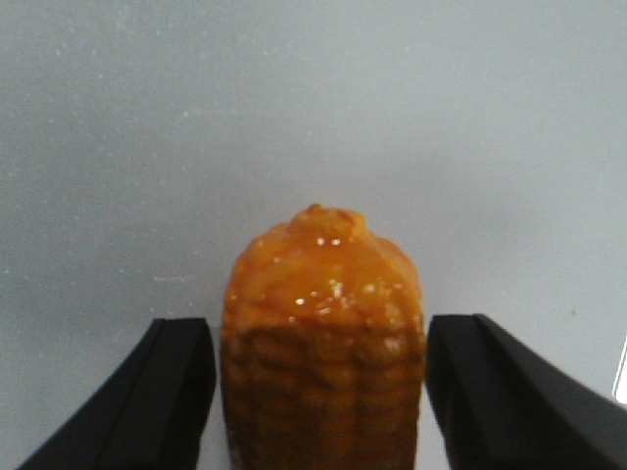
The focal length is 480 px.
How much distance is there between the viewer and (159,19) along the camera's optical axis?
0.116 metres

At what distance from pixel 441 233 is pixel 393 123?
1.27 inches

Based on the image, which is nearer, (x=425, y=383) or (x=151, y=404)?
(x=151, y=404)

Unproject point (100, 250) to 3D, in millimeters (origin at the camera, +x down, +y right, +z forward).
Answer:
(7, -53, 123)

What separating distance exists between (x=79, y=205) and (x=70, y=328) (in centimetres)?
3.2

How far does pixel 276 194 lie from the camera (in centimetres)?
12.5

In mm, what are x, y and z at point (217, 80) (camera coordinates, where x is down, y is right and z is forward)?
(-35, -23, 119)

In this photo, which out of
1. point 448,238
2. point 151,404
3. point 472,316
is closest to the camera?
point 151,404

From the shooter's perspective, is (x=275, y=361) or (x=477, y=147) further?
(x=477, y=147)

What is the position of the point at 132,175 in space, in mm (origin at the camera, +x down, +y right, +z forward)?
(-12, -44, 121)

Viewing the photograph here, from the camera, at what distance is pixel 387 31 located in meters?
0.121

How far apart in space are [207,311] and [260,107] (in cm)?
5.5

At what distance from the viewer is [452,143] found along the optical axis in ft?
0.417

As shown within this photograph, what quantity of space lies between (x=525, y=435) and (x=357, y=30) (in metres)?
0.095

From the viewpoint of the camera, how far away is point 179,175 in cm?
12.2

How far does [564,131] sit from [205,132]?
9.4cm

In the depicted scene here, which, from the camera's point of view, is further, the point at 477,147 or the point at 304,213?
the point at 477,147

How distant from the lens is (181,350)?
0.099 metres

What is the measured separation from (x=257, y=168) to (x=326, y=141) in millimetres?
19

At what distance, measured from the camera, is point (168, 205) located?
0.123m

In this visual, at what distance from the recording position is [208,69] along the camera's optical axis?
11.9cm

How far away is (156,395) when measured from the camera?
0.086m

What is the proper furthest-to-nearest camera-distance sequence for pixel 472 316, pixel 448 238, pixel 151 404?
pixel 448 238
pixel 472 316
pixel 151 404
